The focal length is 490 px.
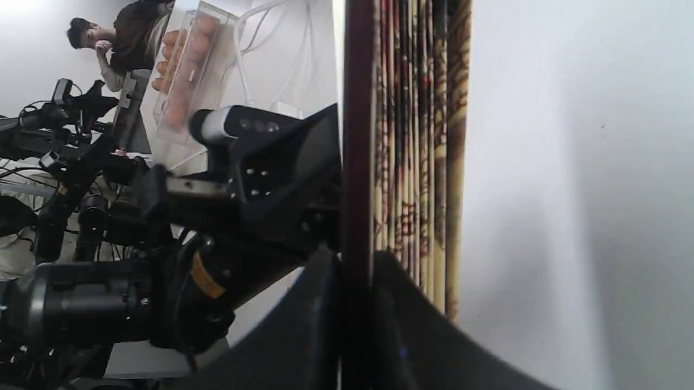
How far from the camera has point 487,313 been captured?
0.310 meters

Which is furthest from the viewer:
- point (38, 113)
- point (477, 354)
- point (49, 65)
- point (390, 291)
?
point (49, 65)

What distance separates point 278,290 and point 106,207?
0.824 meters

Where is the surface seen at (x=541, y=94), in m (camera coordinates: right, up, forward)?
(0.122, 0.047, 0.315)

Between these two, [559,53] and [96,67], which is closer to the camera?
[559,53]

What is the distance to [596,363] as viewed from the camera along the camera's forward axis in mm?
246

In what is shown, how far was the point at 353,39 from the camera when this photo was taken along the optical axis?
9.2 cm

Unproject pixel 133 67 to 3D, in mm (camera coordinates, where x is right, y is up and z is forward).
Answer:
(-1445, 673, 3302)

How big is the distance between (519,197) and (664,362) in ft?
0.385

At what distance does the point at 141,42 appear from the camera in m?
3.174

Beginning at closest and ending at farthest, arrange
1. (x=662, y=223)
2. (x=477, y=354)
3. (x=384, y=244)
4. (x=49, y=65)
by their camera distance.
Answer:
(x=477, y=354) → (x=384, y=244) → (x=662, y=223) → (x=49, y=65)

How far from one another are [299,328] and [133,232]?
50.22 inches

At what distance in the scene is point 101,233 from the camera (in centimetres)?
121.8

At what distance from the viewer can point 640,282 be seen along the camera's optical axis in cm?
23.8

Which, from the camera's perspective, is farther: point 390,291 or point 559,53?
point 559,53

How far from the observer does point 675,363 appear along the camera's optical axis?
21.7 centimetres

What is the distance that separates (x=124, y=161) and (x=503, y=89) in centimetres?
170.7

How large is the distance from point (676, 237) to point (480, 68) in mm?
185

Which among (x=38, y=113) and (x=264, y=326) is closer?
(x=264, y=326)

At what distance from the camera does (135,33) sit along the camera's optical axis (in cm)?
312.9

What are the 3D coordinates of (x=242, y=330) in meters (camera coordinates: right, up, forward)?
(-0.139, -0.209, 0.639)

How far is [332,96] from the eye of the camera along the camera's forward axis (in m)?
0.578

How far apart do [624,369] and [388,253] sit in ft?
0.609
